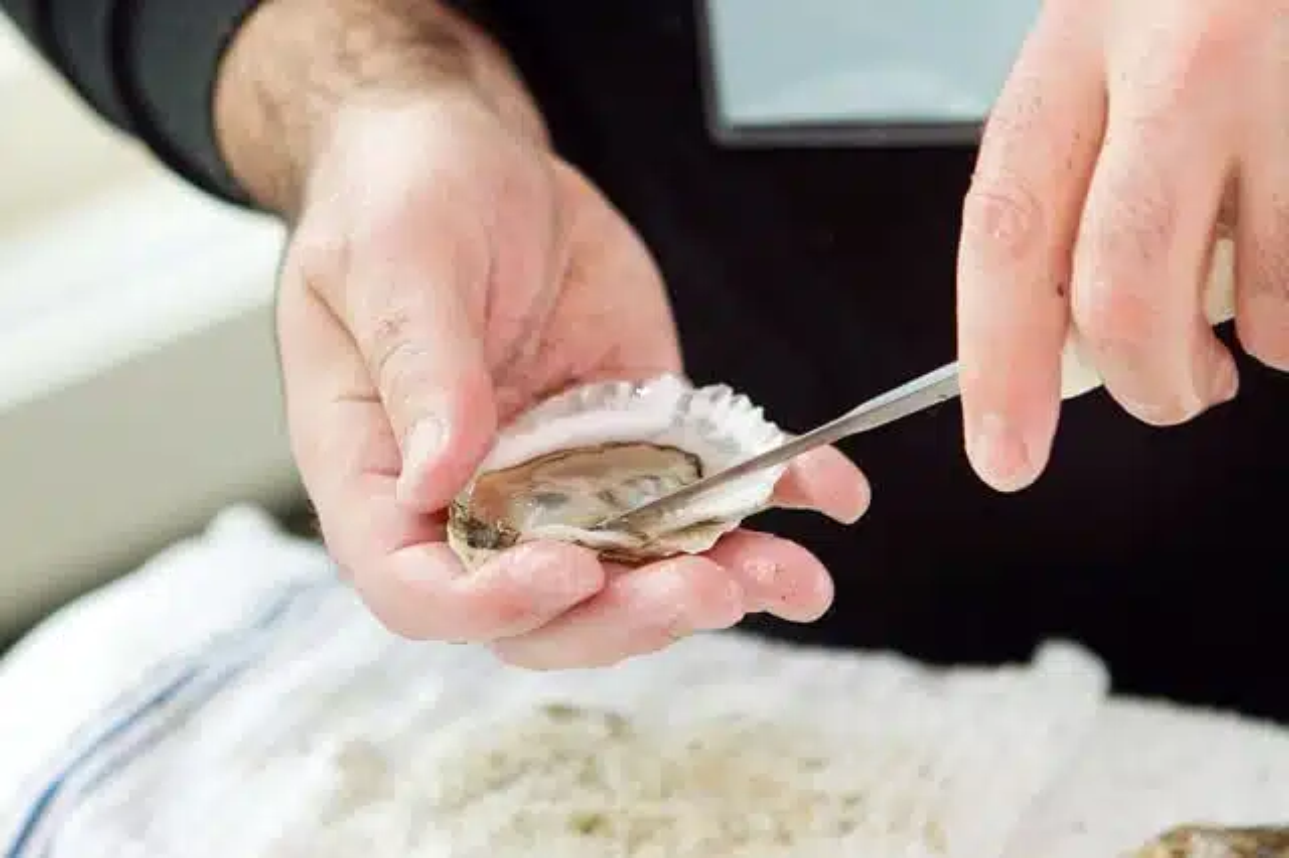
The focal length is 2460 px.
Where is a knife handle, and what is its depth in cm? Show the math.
Pixel: (1213, 311)
Edge pixels: (1062, 385), (1233, 272)
Size in the image = sqrt((1233 - 1062)^2 + (385 - 272)^2) = 205 px
Physical size ≈ 4.1 cm
Distance from the camera = focal length * physical size / size in the image = 2460 * 4.1 / 205 = 49.2 cm
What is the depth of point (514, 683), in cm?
67.6
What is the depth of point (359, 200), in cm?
63.1
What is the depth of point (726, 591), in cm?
53.6
